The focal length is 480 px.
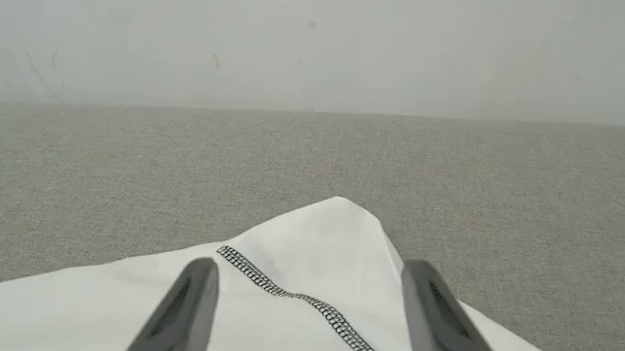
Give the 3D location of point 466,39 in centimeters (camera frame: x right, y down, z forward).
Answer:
(17.8, -15.8, 56.9)

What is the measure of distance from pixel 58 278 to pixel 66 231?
5.3 cm

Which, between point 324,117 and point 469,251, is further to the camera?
point 324,117

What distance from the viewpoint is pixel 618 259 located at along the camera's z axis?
12.10 inches

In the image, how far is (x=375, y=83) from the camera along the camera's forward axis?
617 millimetres

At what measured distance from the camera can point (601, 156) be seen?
0.42 meters

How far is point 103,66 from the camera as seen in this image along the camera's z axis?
0.65 m

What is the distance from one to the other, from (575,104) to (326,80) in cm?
31.1

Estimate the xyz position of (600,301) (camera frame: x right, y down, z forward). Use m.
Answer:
(0.171, 0.075, 0.278)

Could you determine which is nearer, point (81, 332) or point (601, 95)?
point (81, 332)

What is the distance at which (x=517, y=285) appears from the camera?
28.8 centimetres

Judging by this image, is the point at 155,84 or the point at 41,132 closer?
the point at 41,132

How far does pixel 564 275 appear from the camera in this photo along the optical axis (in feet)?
0.97

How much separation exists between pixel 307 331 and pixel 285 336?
1.2cm

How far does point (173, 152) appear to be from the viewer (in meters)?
0.42

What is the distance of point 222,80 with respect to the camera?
2.111 feet

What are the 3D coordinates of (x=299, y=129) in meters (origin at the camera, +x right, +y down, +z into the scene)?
(-0.013, -0.042, 0.449)

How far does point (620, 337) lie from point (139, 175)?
347 millimetres

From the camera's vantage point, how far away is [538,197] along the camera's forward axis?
36.2 centimetres

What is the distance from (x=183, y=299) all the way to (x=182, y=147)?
343mm

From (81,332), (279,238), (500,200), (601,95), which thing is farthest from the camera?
(601,95)

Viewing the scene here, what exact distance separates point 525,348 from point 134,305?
0.21m

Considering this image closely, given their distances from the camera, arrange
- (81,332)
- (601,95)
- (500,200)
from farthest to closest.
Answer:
1. (601,95)
2. (500,200)
3. (81,332)
